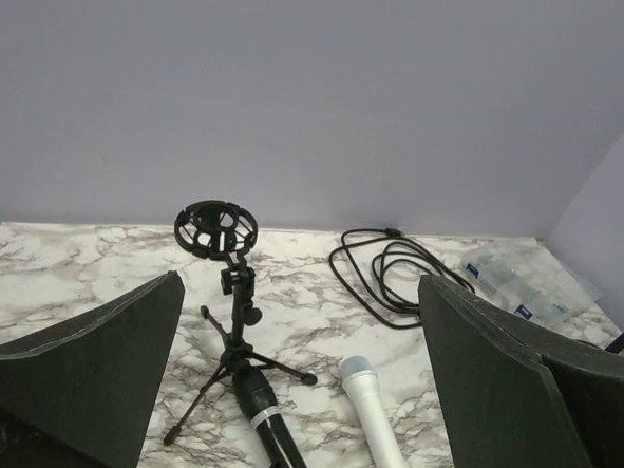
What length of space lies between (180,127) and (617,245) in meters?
0.889

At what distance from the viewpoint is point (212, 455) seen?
0.467 metres

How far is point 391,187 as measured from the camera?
80.4 cm

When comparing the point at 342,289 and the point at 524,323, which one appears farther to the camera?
the point at 342,289

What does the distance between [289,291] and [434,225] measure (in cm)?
38.6

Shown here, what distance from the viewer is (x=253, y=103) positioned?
0.641m

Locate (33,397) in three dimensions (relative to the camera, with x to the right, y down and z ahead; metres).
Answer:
(-0.048, 0.028, 0.072)

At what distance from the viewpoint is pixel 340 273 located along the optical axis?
2.450 feet

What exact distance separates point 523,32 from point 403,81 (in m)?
0.205

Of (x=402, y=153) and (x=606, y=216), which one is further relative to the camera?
(x=606, y=216)

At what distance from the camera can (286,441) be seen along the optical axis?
463 millimetres

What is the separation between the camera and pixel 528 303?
30.79 inches

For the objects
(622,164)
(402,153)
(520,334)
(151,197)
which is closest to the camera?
(520,334)

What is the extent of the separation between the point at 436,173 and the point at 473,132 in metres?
0.101

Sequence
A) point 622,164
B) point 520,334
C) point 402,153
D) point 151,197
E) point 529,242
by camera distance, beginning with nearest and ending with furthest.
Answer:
point 520,334, point 151,197, point 402,153, point 622,164, point 529,242

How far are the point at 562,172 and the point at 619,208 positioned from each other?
13.3 cm

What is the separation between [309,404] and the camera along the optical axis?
1.773 feet

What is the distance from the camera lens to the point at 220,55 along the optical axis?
0.585 metres

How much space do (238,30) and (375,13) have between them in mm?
197

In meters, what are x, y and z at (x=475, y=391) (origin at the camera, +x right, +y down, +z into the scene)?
(0.039, 0.038, 0.097)

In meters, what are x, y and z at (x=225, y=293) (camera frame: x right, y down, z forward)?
(-0.088, 0.061, 0.425)

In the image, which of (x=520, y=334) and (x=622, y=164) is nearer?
(x=520, y=334)

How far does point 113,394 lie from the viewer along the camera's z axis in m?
0.099
